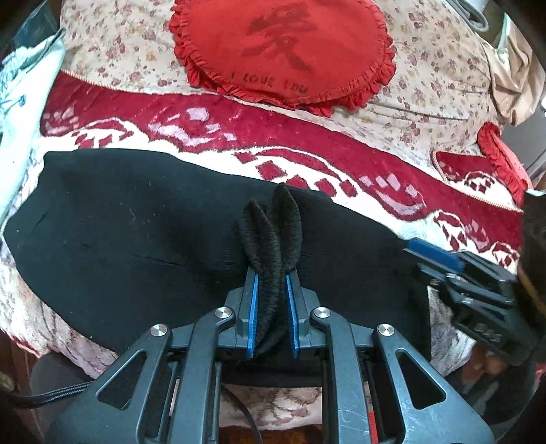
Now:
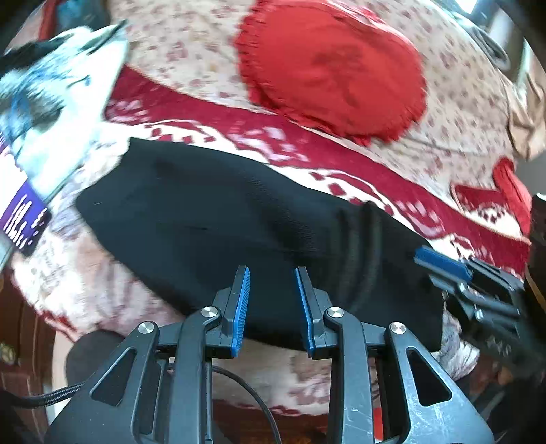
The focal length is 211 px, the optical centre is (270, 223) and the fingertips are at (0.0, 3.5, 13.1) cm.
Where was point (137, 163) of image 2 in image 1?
[52, 180]
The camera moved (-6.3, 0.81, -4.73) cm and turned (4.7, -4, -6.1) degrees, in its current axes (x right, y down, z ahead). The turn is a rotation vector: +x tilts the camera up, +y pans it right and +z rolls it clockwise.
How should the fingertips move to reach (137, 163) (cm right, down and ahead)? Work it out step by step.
Same point in image 1: (52, 180)
Lens distortion: too large to triangulate
Depth by eye ≈ 17.8 cm
Right of the camera ≈ -13.6 cm
Down from the camera ≈ -6.1 cm
From the fingertips = (right, down, depth) - fingertips = (-13.6, -6.1, 17.8) - (0.0, 3.5, 13.1) = (-13.6, -9.6, 4.7) cm
Would the fingertips close on that exact spot? no
